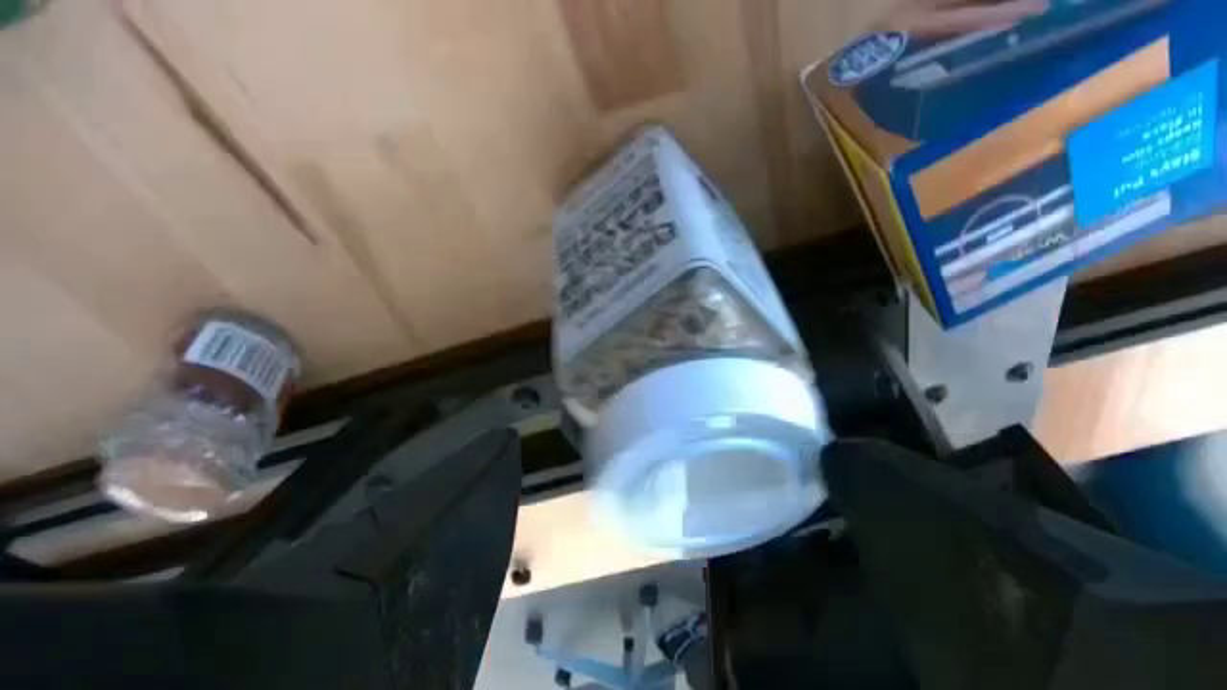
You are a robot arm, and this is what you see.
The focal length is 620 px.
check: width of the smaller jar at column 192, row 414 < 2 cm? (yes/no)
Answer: No.
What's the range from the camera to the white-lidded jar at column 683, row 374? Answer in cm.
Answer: The white-lidded jar at column 683, row 374 sits about 10.8 cm away.
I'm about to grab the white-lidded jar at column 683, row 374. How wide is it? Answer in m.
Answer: 0.050 m or so.
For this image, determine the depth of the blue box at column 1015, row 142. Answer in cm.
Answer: The depth is 12.6 cm.
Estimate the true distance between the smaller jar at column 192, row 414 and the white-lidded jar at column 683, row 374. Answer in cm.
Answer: Best guess: 15.2 cm.
